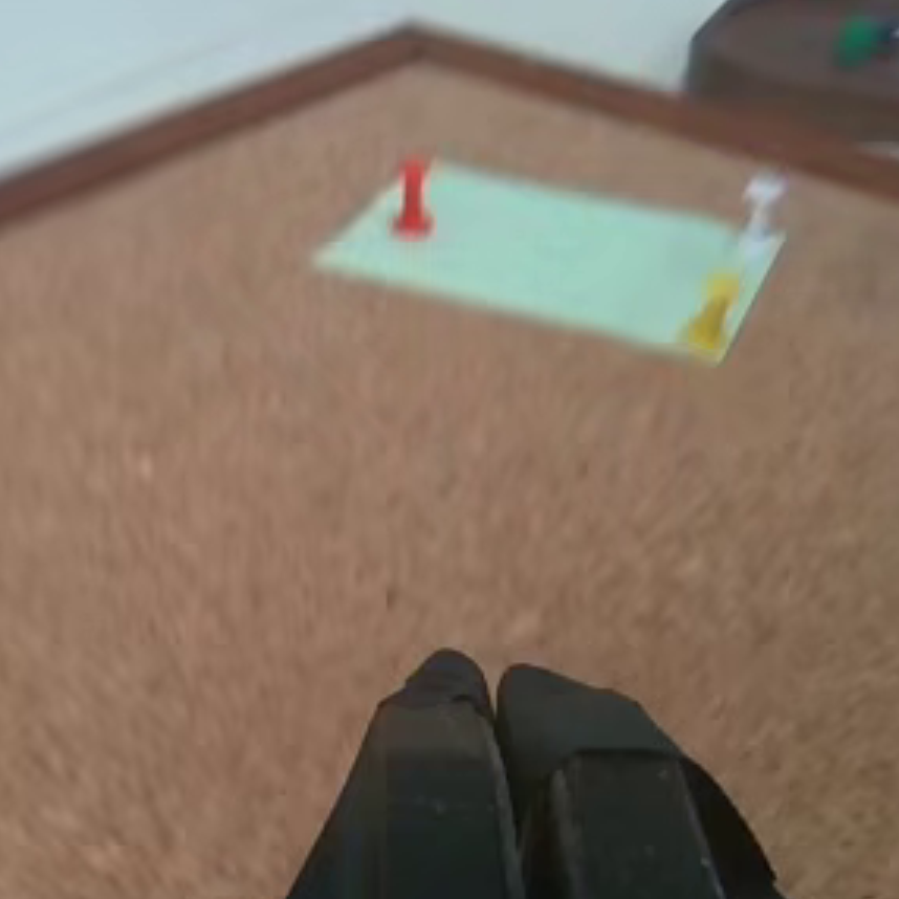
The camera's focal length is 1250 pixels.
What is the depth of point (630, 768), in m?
0.077
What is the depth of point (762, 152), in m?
0.263
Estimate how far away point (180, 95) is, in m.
0.328
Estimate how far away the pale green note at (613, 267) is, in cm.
23.8
